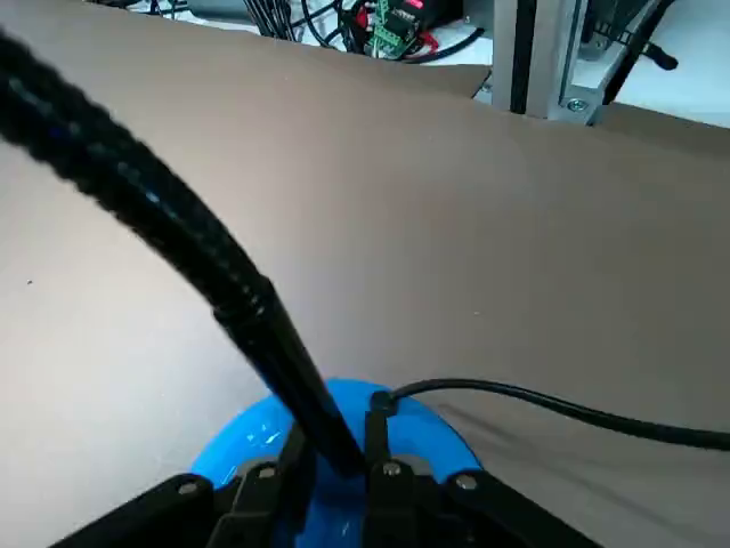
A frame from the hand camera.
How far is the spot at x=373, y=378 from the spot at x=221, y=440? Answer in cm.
7.3 cm

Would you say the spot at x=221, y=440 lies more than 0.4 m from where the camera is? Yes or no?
no

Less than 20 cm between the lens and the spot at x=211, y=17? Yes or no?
no

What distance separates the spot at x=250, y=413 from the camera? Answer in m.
0.200 m

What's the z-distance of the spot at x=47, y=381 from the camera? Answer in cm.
25.2 cm

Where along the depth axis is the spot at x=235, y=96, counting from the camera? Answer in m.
0.382 m

